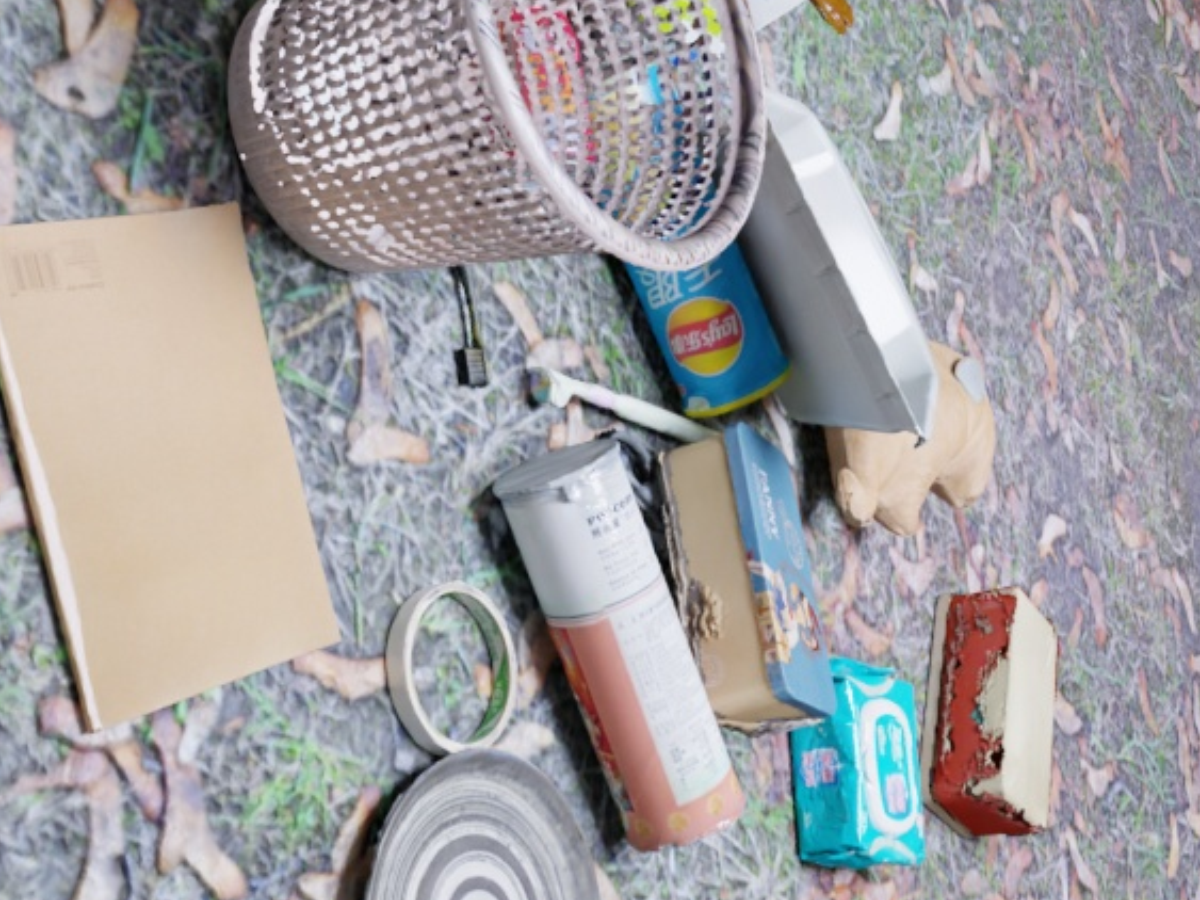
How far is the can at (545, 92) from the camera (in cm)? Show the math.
Edge pixels: (527, 5), (588, 174)
Real size across the view ≈ 9.8 cm
Apparent size = √((588 − 527)² + (174 − 5)²) = 180 px
Focal length ≈ 1960 px
Distance = focal length × real size / apparent size = 1960 × 9.8 / 180 = 106.7 cm
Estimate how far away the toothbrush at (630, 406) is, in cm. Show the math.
Edge pixels: (527, 383), (715, 430)
Real size across the view ≈ 11.4 cm
Apparent size = √((715 − 527)² + (430 − 383)²) = 194 px
Distance = focal length × real size / apparent size = 1960 × 11.4 / 194 = 115.2 cm
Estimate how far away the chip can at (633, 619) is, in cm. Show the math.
Edge pixels: (549, 452), (698, 839)
Real size across the view ≈ 22.2 cm
Apparent size = √((698 − 549)² + (839 − 452)²) = 415 px
Distance = focal length × real size / apparent size = 1960 × 22.2 / 415 = 104.8 cm
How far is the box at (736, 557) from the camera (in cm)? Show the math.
Edge pixels: (724, 427), (786, 725)
Real size across the view ≈ 17.7 cm
Apparent size = √((786 − 724)² + (725 − 427)²) = 304 px
Distance = focal length × real size / apparent size = 1960 × 17.7 / 304 = 114.1 cm
